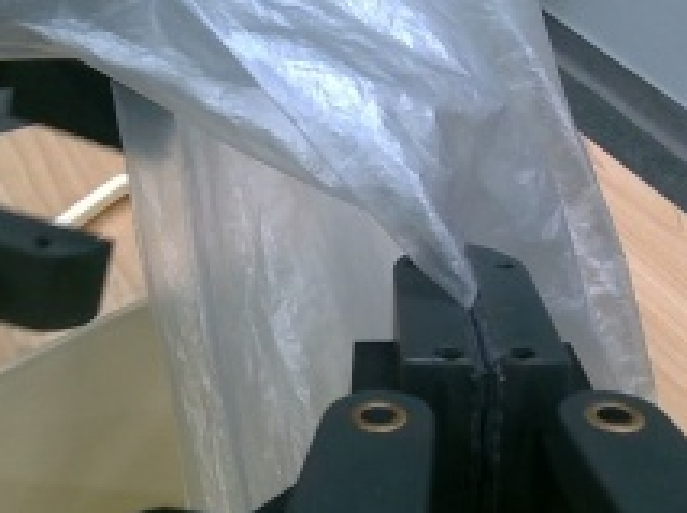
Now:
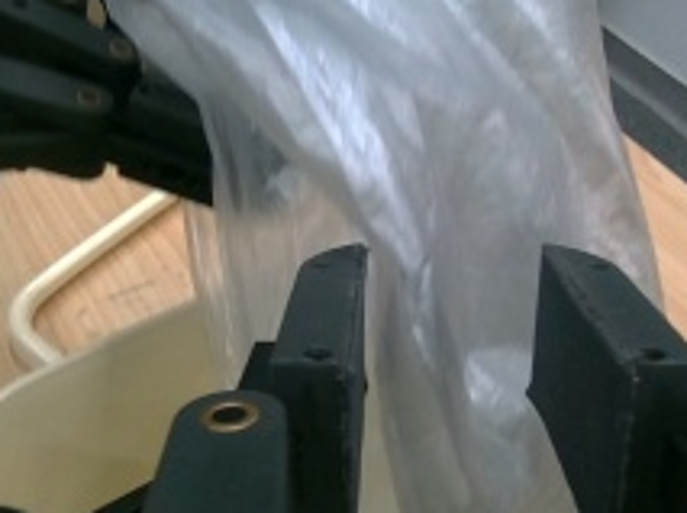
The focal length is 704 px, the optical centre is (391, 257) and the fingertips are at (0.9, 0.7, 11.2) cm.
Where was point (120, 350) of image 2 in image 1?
[50, 361]
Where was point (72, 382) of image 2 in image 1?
out of view
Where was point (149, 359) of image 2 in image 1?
[81, 370]
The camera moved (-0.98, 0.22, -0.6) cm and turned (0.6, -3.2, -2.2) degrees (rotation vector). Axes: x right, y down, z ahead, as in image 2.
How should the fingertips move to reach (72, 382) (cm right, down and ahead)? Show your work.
In image 1: out of view, so can't triangulate
Depth by eye ≈ 18.5 cm
Right of the camera = (x - centre x) × depth / focal length = (72 - 391) × 18.5 / 704 = -8.4 cm
Down from the camera = (y - centre y) × depth / focal length = (382 - 257) × 18.5 / 704 = 3.3 cm
From the fingertips = (right, down, depth) - fingertips = (-8.4, 3.3, 18.5) - (0.9, 0.7, 11.2) = (-9.3, 2.6, 7.3) cm
Is that point where the fingertips would close? no
